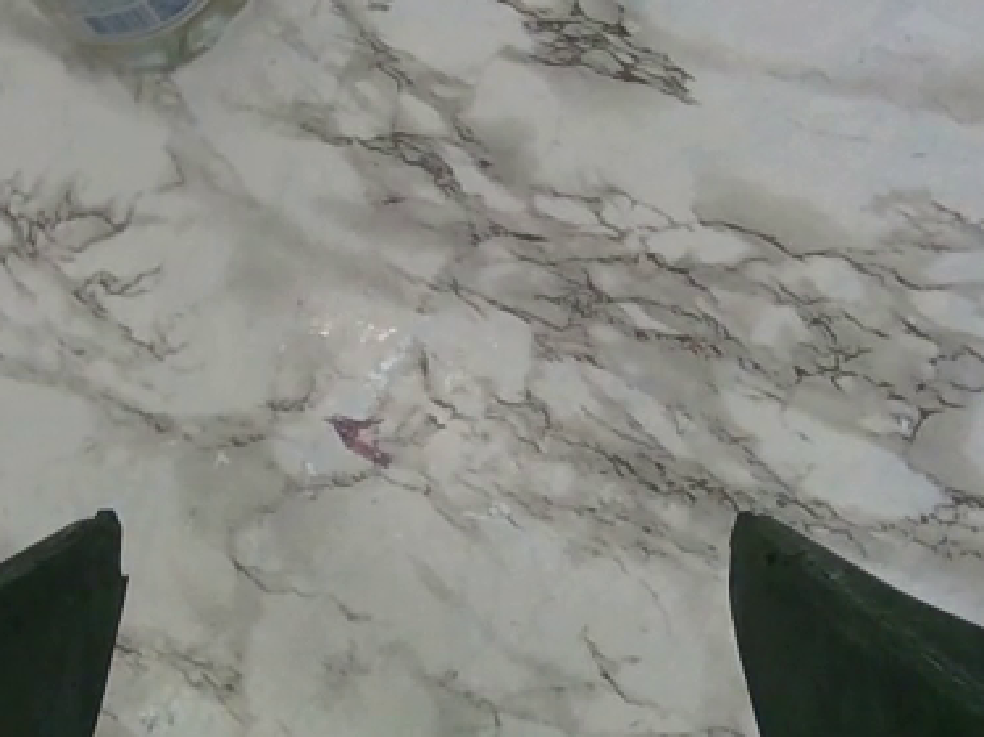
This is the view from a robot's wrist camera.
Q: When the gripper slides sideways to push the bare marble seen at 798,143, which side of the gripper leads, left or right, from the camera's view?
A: right
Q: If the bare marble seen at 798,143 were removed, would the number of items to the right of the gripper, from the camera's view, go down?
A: yes
